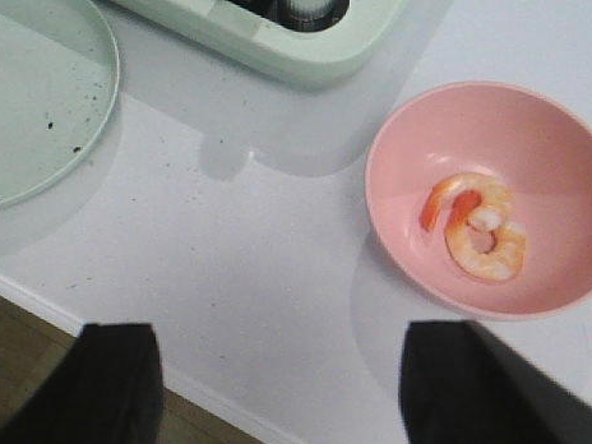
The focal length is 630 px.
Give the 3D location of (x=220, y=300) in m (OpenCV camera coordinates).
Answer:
(-0.043, 0.044, 0.356)

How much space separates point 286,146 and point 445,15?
157mm

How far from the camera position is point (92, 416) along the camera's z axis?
0.086m

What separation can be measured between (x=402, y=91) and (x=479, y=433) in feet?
1.173

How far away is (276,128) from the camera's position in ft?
1.323

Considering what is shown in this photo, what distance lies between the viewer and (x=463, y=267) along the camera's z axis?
363mm

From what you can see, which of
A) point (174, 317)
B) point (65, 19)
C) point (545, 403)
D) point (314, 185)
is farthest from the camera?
point (65, 19)

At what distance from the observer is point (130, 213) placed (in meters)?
0.372

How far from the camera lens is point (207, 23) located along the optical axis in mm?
366

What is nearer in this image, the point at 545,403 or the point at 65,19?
the point at 545,403

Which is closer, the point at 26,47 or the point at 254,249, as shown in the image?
the point at 254,249

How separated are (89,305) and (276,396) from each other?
11.5 cm

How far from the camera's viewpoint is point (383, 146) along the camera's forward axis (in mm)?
343

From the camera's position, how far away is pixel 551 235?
0.363 meters

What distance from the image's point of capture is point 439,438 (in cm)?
9.2

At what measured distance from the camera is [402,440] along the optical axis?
333 mm

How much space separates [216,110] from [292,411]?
192 mm

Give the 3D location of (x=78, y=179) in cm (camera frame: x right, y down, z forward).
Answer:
(-13.3, -2.6, 37.8)

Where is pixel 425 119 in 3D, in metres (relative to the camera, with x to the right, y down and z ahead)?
(0.073, -0.058, 0.360)

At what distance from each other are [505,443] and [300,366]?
0.874 feet

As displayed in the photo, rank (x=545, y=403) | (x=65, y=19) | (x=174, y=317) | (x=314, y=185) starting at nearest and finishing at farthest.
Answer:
(x=545, y=403) < (x=174, y=317) < (x=314, y=185) < (x=65, y=19)

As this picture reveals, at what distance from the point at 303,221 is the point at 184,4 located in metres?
0.147
